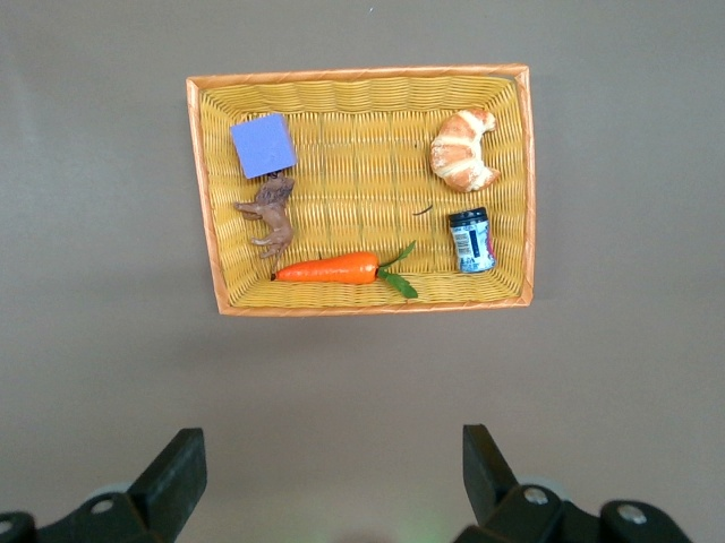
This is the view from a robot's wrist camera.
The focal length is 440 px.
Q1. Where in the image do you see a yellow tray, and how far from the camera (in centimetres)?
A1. x=210, y=182, 51.8 centimeters

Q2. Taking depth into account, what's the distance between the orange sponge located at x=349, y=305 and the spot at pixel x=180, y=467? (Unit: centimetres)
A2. No orange sponge in view, so I can't say.

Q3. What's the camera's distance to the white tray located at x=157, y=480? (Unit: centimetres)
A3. I can't find the white tray in this picture.

